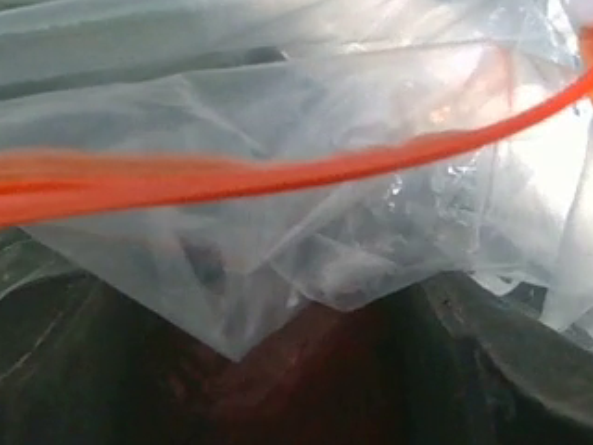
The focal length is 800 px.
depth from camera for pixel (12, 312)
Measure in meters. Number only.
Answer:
0.099
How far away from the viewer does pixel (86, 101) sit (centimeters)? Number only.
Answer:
12.2
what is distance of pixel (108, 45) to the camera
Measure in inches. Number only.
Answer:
5.0
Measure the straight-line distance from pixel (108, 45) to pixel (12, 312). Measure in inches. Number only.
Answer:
2.0
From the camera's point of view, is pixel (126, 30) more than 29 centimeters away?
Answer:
no
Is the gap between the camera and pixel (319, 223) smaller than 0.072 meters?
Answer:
no
